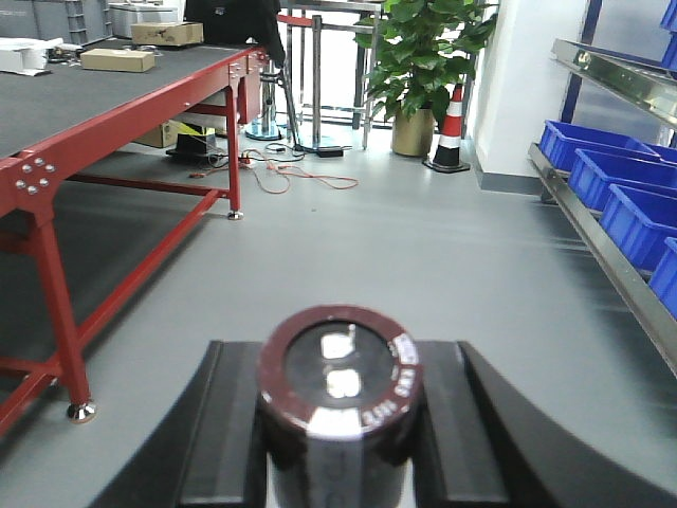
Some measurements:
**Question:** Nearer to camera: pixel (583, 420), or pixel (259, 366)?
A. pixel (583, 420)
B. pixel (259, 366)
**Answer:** B

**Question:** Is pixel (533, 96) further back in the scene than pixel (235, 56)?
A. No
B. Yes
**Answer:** B

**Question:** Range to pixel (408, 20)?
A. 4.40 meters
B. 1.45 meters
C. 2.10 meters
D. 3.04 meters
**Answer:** D

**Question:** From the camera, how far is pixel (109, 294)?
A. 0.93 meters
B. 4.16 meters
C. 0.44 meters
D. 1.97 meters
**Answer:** D

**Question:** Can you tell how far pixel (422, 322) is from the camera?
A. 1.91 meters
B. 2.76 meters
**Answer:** A

